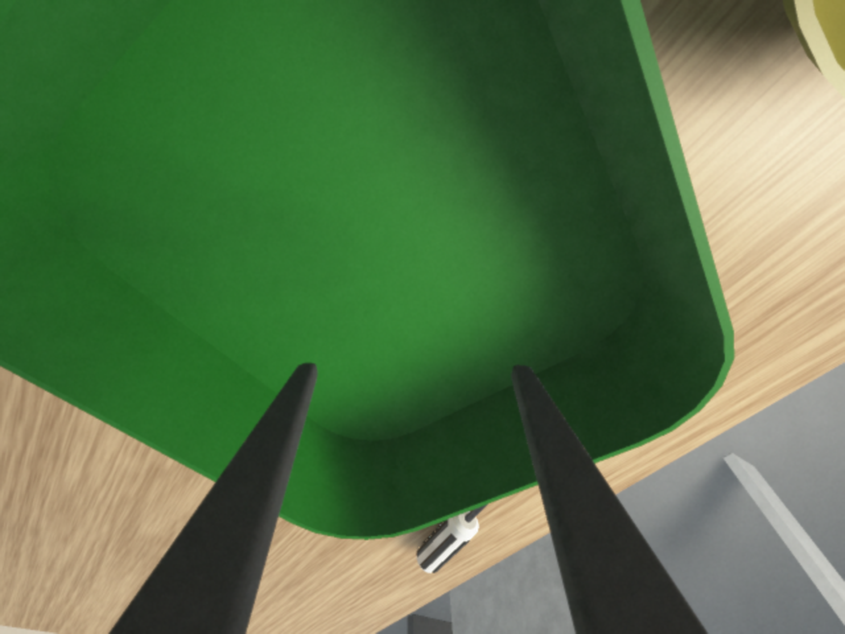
Question: Report the distance the bin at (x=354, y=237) lies ahead of the fingertips along the gripper's heading.
A) 6 cm
B) 3 cm
C) 11 cm
D) 19 cm
Answer: A)

Question: Is the screwdriver further left than the gripper is?
A) No
B) Yes
Answer: A)

Question: how far forward along the gripper's pointing direction is pixel (x=254, y=68) relative to the finger tips
A) 11 cm
B) 3 cm
C) 21 cm
D) 6 cm
Answer: D)

